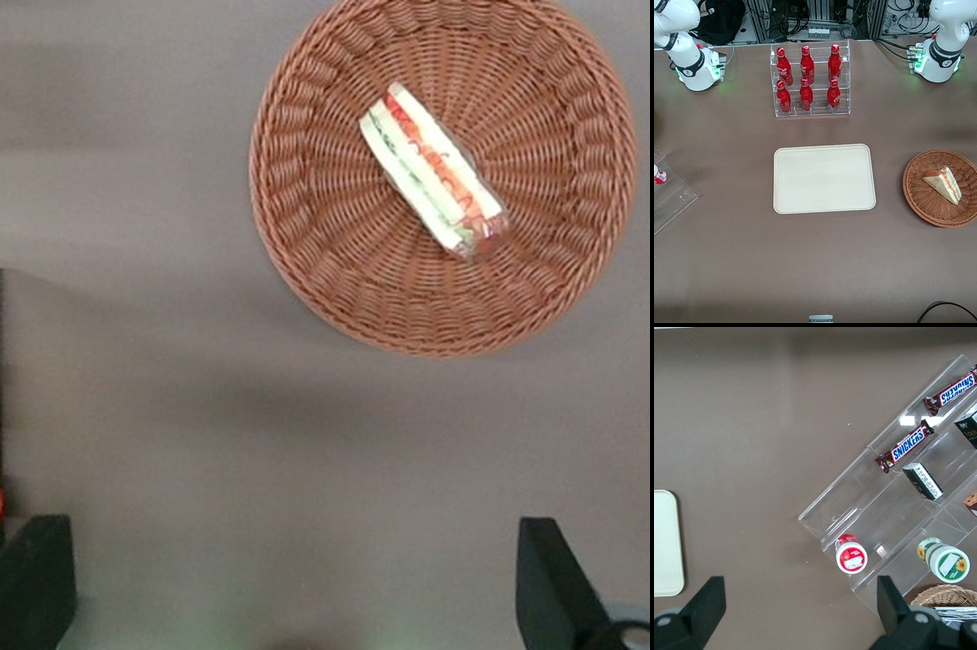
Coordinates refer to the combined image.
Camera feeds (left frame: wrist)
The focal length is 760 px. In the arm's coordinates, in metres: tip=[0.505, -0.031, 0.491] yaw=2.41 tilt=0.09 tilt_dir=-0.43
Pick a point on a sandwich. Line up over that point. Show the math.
Sandwich: at (432, 170)
Going straight down, the gripper lands at: (386, 239)
Offset right in the image ≈ 0.037 m
Offset up in the image ≈ 0.061 m
Image right, in the arm's axes = (cos(yaw), sin(yaw)) = (cos(2.41), sin(2.41)) = (-0.744, 0.668)
Image up, in the arm's axes = (-sin(yaw), cos(yaw)) = (-0.668, -0.744)
Move = offset right × image right + offset up × image up = 0.037 × (-0.744, 0.668) + 0.061 × (-0.668, -0.744) = (-0.068, -0.021) m
New position = tip + move = (0.505, -0.031) + (-0.068, -0.021) = (0.437, -0.052) m
Distance to move = √((-0.068)² + (-0.021)²) = 0.071 m
Lined up before the move (within 0.02 m)? 0.071 ≥ 0.02, so no
